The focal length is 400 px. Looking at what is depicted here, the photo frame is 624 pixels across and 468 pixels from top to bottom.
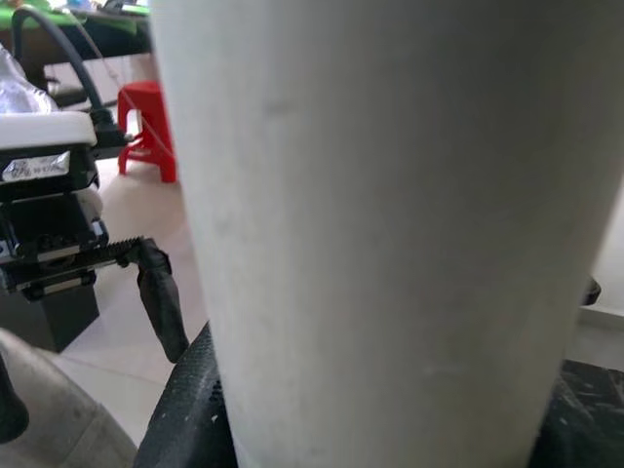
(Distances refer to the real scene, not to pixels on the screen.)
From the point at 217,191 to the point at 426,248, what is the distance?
0.027 metres

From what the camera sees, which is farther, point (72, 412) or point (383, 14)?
point (72, 412)

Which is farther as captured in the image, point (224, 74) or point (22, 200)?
point (22, 200)

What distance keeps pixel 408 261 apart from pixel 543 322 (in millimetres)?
22

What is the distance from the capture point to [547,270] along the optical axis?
0.164ft

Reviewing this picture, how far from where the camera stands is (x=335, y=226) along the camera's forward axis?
0.048 metres

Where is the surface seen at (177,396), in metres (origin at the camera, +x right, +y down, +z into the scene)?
(-0.022, 0.027, 0.064)

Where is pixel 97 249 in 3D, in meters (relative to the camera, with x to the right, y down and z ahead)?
(-0.121, 0.010, 0.220)

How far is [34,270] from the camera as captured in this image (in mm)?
204

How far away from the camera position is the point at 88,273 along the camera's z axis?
0.221 metres

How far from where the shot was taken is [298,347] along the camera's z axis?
5.6 centimetres

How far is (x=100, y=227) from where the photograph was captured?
0.707ft

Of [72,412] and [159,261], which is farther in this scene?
[72,412]

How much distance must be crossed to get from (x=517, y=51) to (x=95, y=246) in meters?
0.226

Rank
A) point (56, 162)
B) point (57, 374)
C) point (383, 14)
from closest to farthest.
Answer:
point (383, 14) < point (56, 162) < point (57, 374)

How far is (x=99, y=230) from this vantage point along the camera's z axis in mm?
215

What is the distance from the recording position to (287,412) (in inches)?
2.38

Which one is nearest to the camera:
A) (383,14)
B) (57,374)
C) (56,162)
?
(383,14)

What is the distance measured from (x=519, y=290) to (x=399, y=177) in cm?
2.2

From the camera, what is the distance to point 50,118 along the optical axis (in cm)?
16.6

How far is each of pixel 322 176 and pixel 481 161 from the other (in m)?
0.018

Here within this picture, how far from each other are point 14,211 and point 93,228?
0.035 meters

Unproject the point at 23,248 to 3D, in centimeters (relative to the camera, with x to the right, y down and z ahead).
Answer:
(-14.2, 0.8, 19.3)
